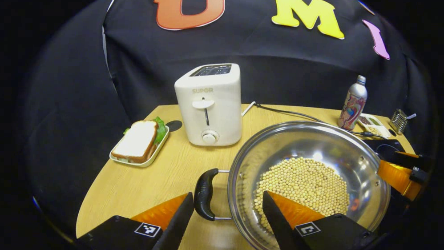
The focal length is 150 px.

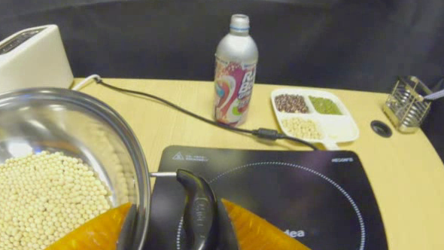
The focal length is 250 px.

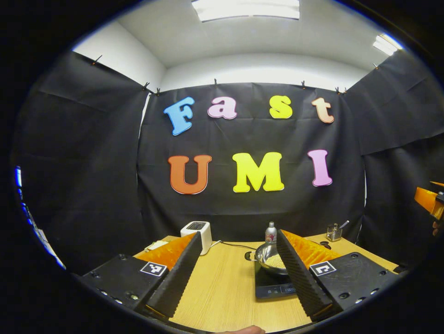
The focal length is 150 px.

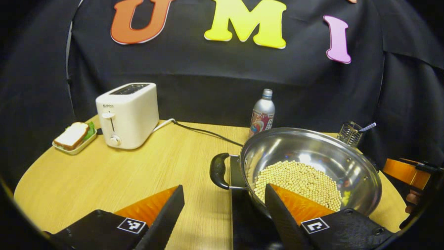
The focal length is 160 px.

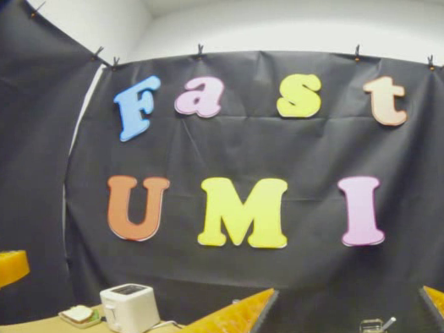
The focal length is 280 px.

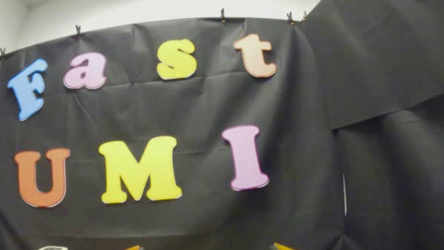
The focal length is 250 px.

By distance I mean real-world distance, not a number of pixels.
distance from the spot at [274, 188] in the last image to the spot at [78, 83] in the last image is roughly 1152 mm
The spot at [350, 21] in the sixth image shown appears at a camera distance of 879 mm.
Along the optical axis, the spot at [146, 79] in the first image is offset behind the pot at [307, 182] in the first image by 325 mm.
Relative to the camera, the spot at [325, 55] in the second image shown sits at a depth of 618 mm.
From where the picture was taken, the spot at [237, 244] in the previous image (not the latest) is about 1055 mm away.
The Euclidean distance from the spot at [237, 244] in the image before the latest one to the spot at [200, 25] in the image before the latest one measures 2686 mm.
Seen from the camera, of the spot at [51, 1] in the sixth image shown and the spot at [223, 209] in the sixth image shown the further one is the spot at [51, 1] in the sixth image shown.
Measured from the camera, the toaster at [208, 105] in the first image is 229 mm away.
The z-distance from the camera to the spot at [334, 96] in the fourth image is 637 mm.
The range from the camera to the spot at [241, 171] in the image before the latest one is 1163 mm.
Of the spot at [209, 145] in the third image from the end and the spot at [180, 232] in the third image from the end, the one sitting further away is the spot at [209, 145] in the third image from the end.
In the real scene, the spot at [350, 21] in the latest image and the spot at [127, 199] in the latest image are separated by 1350 mm, point to point.
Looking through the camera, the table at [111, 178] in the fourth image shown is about 266 mm away.
